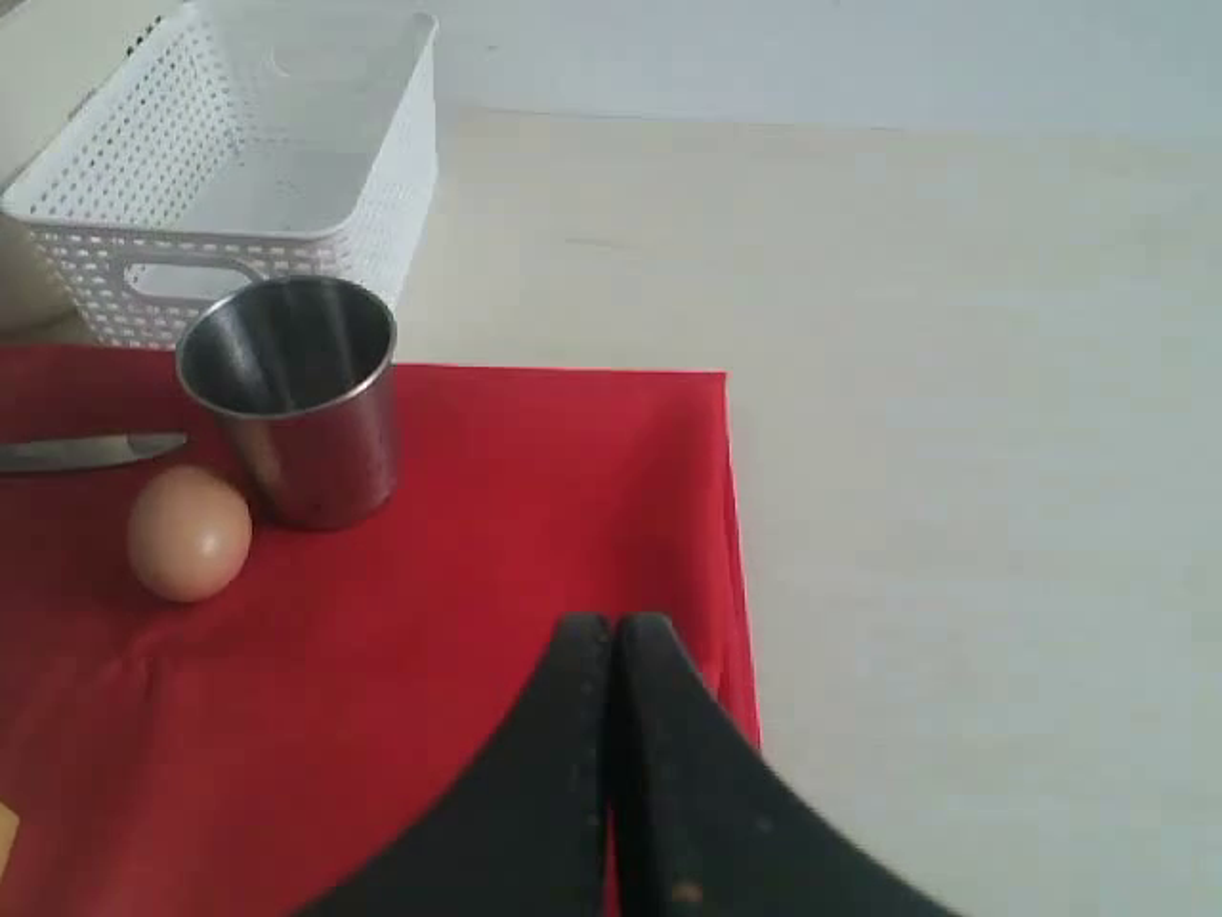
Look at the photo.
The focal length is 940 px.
Question: the egg at (188, 537) how wide
(in mm)
Answer: 45 millimetres

Question: Which sits further from the lens, the white basket at (239, 155) or the red cloth at (480, 554)?
Answer: the white basket

